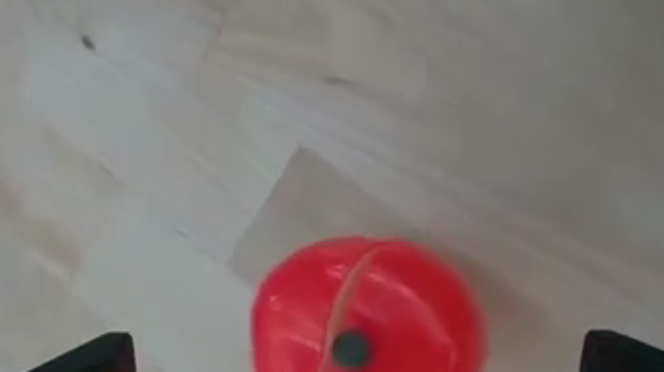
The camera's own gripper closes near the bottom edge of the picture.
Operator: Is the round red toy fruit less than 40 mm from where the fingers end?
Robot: yes
